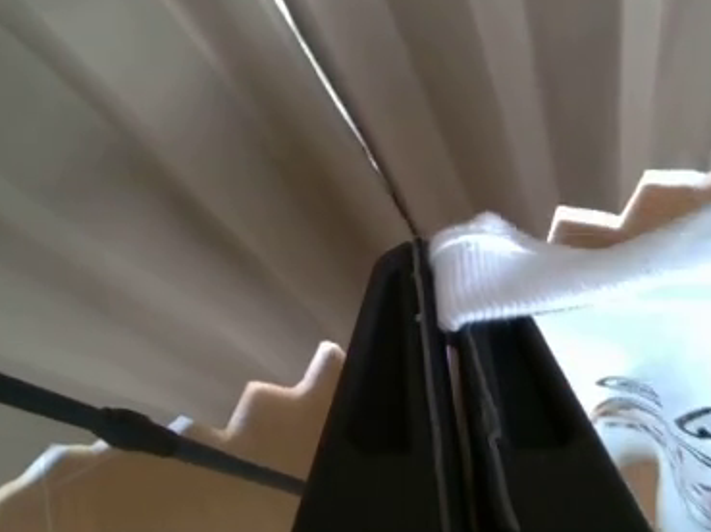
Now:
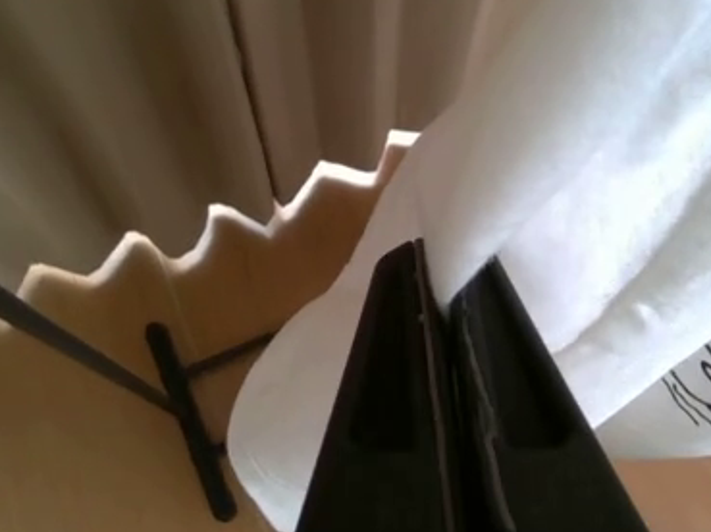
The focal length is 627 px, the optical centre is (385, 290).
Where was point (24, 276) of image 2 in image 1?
[241, 395]
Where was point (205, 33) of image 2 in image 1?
[355, 176]
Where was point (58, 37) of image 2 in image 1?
[237, 207]
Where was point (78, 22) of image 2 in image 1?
[250, 191]
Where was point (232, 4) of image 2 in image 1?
[374, 148]
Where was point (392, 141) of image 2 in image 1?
[558, 227]
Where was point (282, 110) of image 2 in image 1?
[439, 222]
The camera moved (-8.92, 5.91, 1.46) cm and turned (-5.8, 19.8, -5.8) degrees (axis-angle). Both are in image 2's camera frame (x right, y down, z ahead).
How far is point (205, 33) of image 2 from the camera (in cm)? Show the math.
Same point in image 1: (355, 176)
Lens distortion: small
With the camera's turn undone = (355, 176) rotated by (5.8, -19.8, 5.8) degrees = (138, 82)
Disparity in x = 138 - 205 = -67 px
Pixels from centre = 138 - 385 = -247 px
Depth = (focal length · move right - pixels from centre · move ahead) / disparity = (627 · (-8.92) - (-247) · 1.46) / (-67) = (-5592.84 - (-360.62)) / (-67) = -5232.22 / (-67) = 78.1 cm
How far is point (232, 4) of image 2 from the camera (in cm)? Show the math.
Same point in image 1: (374, 148)
Lens distortion: small
With the camera's turn undone = (374, 148) rotated by (5.8, -19.8, 5.8) degrees = (163, 55)
Disparity in x = 163 - 232 = -69 px
Pixels from centre = 163 - 385 = -222 px
Depth = (focal length · move right - pixels from centre · move ahead) / disparity = (627 · (-8.92) - (-222) · 1.46) / (-69) = (-5592.84 - (-324.12)) / (-69) = -5268.72 / (-69) = 76.4 cm
